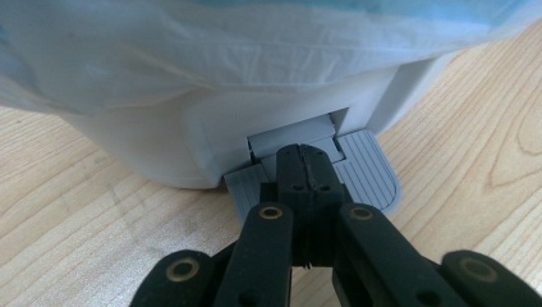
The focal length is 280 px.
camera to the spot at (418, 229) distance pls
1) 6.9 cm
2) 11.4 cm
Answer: 2) 11.4 cm
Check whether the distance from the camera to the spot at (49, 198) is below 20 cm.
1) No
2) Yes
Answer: 2) Yes
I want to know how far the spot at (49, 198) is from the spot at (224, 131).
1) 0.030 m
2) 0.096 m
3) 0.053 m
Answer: 2) 0.096 m
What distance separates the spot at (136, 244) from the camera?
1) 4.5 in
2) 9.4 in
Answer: 1) 4.5 in
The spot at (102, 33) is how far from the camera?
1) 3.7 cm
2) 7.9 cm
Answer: 1) 3.7 cm
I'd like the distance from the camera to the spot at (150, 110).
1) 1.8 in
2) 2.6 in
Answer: 2) 2.6 in
